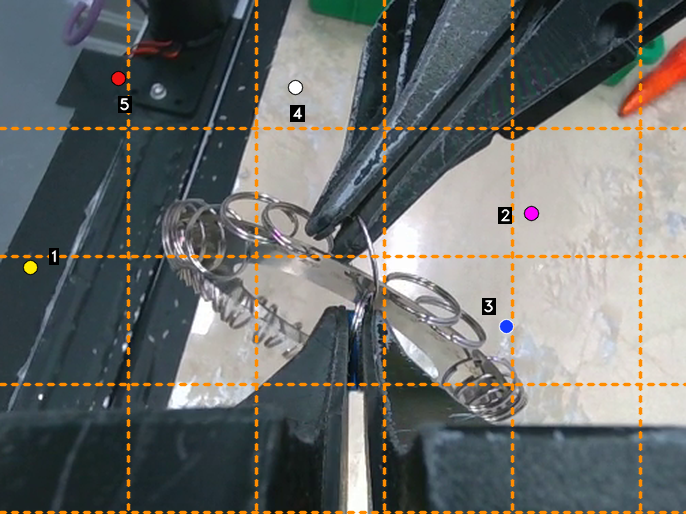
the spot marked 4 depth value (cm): 52.0
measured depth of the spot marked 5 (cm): 49.1
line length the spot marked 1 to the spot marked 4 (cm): 27.8
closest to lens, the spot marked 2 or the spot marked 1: spot marked 1
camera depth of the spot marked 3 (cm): 44.9
